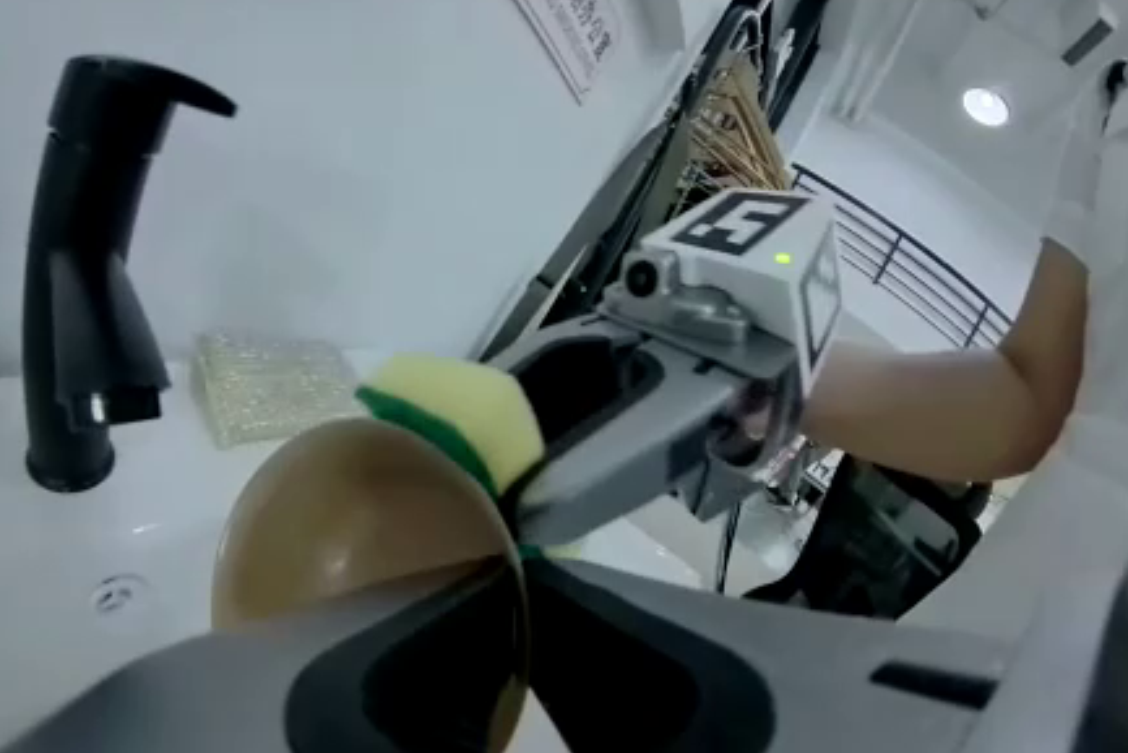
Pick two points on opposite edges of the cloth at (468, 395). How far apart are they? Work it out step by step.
Real size ≈ 2.7 cm
Edge pixels: (436, 443), (489, 366)
Apparent size = √((489 − 436)² + (443 − 366)²) = 93 px
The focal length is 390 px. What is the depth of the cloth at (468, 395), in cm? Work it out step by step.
Depth = focal length × real size ÷ apparent size = 390 × 2.7 ÷ 93 = 11.3 cm
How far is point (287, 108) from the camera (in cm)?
20.9
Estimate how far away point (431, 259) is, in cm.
41.0
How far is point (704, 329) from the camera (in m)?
0.155
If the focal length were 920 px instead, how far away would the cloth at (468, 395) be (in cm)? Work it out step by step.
Depth = focal length × real size ÷ apparent size = 920 × 2.7 ÷ 93 = 26.7 cm
